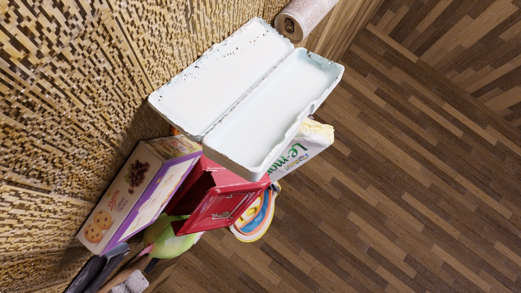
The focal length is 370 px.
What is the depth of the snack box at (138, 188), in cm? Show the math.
Edge pixels: (180, 135), (95, 255)
Real span ≈ 19.2 cm
Span in the image = √((180 − 95)² + (255 − 135)²) = 147 px
Distance = focal length × real span ÷ span in the image = 370 × 19.2 ÷ 147 = 48.3 cm
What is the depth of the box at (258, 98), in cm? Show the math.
Edge pixels: (304, 48), (212, 160)
Real span ≈ 15.6 cm
Span in the image = √((304 − 212)² + (160 − 48)²) = 145 px
Distance = focal length × real span ÷ span in the image = 370 × 15.6 ÷ 145 = 39.8 cm
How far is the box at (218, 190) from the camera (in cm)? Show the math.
Edge pixels: (175, 235), (267, 174)
Real span ≈ 18.5 cm
Span in the image = √((267 − 175)² + (235 − 174)²) = 110 px
Distance = focal length × real span ÷ span in the image = 370 × 18.5 ÷ 110 = 62.2 cm
